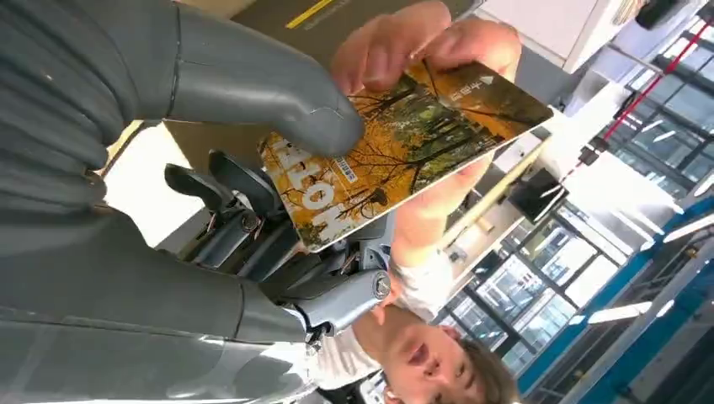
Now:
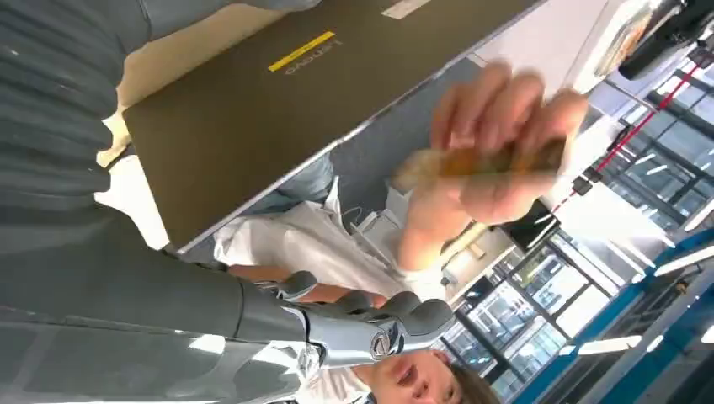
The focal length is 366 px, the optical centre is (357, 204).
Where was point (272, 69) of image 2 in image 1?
[290, 27]
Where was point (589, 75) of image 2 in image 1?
[607, 25]
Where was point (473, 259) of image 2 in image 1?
[482, 233]
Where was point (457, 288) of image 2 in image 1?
[467, 262]
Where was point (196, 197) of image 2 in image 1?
[229, 150]
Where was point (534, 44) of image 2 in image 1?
out of view
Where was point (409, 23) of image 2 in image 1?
out of view
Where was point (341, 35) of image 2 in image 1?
out of view
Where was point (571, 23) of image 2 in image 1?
out of view
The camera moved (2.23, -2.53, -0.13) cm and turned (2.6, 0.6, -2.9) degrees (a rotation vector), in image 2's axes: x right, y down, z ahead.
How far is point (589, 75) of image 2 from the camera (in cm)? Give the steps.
Match in image 1: (607, 25)
Lens distortion: small
Without the rotation = (607, 25) rotated by (-2.6, -0.6, 2.9) degrees = (605, 59)
Shift in x = 605 - 589 = 16 px
Pixels from centre = 605 - 357 = 248 px
Depth = (focal length × move right - pixels from centre × move ahead) / shift = (366 × 2.23 - 248 × (-0.13)) / 16 = (816.18 - (-32.24)) / 16 = 848.42 / 16 = 53.0 cm
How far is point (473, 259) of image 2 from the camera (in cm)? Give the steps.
Match in image 1: (482, 233)
Lens distortion: small
Without the rotation = (482, 233) rotated by (-2.6, -0.6, 2.9) degrees = (476, 256)
Shift in x = 476 - 473 = 3 px, too small to triangulate
Depth by eye ≈ 292.7 cm
